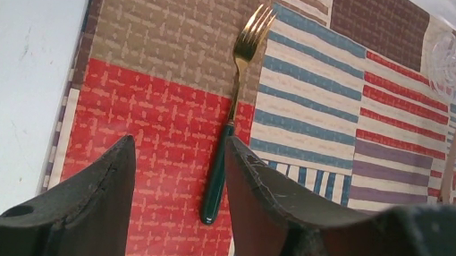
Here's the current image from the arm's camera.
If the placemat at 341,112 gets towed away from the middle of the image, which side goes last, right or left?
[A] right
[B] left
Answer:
B
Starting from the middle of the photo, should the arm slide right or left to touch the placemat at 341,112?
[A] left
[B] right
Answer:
B
